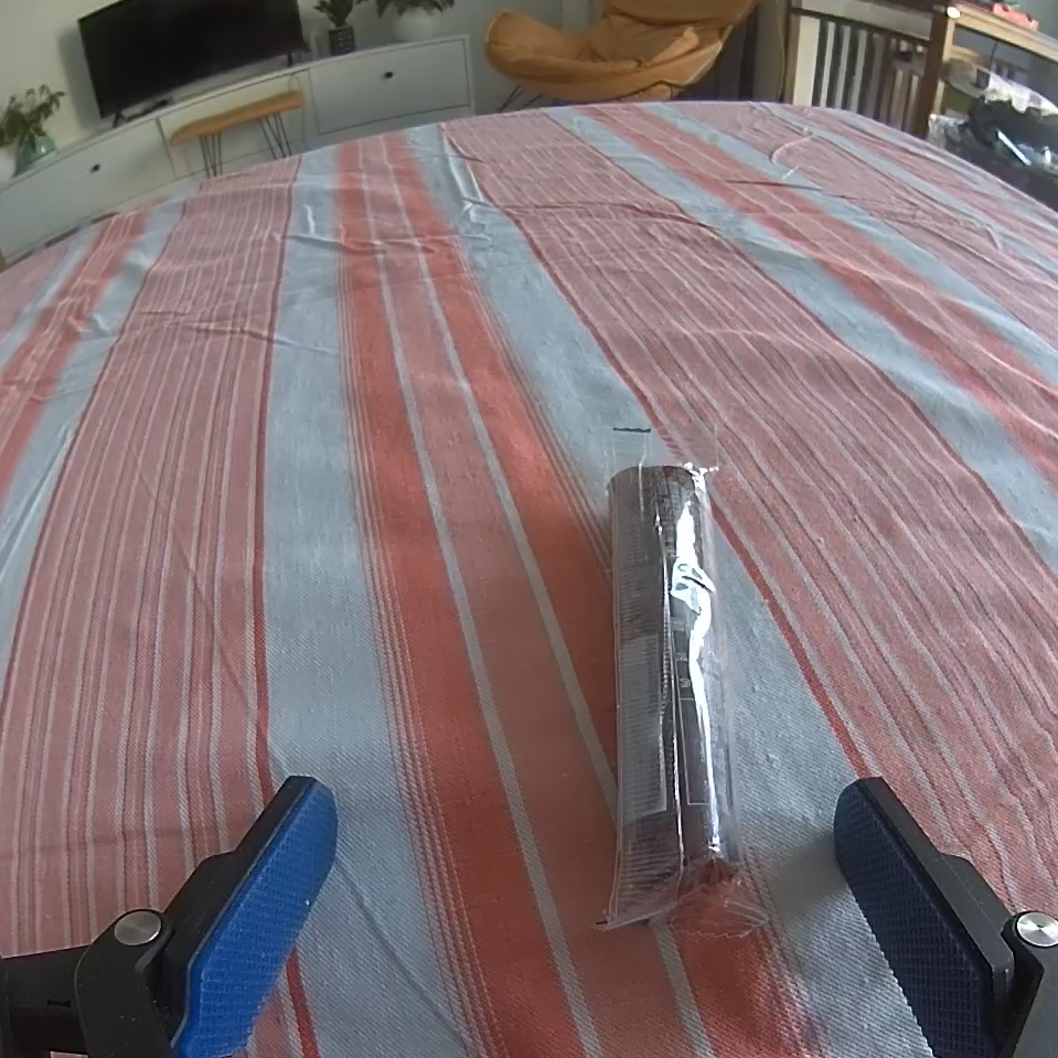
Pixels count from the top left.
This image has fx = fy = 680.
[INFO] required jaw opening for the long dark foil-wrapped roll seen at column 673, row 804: 2 centimeters.
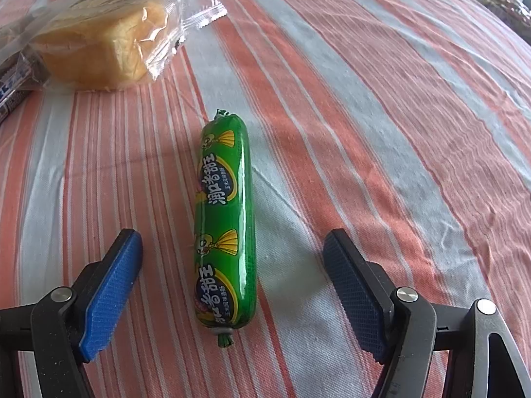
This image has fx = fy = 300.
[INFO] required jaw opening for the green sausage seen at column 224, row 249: 2 centimeters.
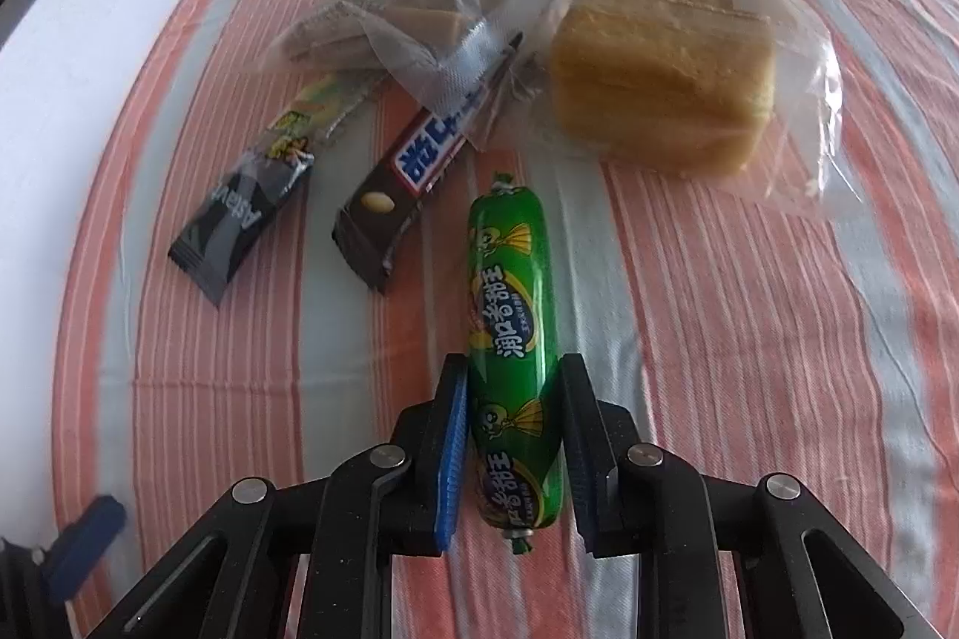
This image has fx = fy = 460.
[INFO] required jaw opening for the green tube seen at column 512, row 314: 2 centimeters.
